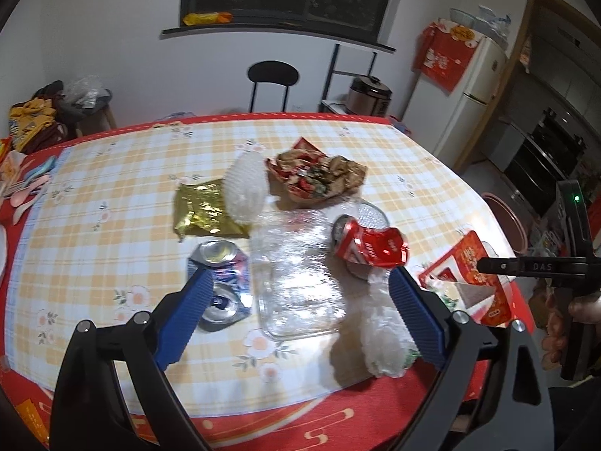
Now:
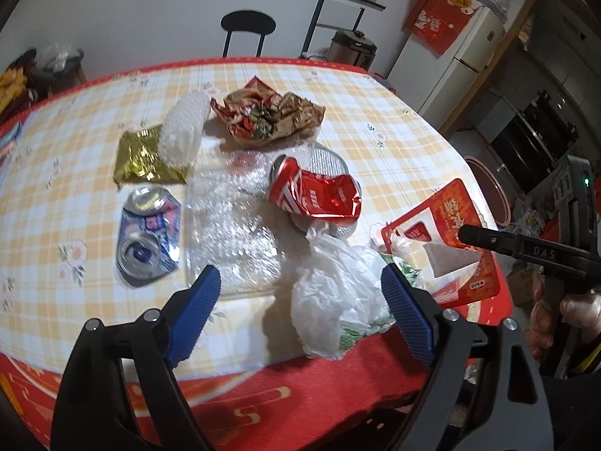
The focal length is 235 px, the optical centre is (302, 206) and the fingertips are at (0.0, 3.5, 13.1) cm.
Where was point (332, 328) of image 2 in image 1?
[402, 348]
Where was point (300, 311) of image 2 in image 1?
[375, 339]
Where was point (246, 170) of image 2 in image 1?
[309, 227]
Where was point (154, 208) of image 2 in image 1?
[226, 261]
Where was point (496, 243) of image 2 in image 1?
[505, 268]
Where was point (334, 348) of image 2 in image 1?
[400, 365]
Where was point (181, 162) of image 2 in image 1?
[249, 219]
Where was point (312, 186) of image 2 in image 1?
[367, 239]
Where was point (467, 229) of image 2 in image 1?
[483, 261]
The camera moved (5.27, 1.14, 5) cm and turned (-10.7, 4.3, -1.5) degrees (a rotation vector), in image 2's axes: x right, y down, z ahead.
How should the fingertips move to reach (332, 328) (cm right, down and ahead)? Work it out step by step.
In image 1: (402, 348)
Lens distortion: too large to triangulate
Estimated depth ~ 14.7 cm
Right of the camera ~ 2.1 cm
Down from the camera ~ 8.5 cm
From the fingertips = (right, down, depth) - fingertips = (2.1, 8.5, 14.7) - (0.0, 3.5, 13.1) = (2.1, 5.0, 1.6) cm
Would the fingertips close on that exact spot? no
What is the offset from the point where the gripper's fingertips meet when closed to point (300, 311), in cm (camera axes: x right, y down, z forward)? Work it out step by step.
In image 1: (375, 339)
Lens distortion: too large to triangulate
Estimated depth ~ 16.2 cm
Right of the camera ~ -0.1 cm
Down from the camera ~ 7.8 cm
From the fingertips = (right, down, depth) - fingertips = (-0.1, 7.8, 16.2) - (0.0, 3.5, 13.1) = (-0.1, 4.3, 3.1) cm
Would the fingertips close on that exact spot? no
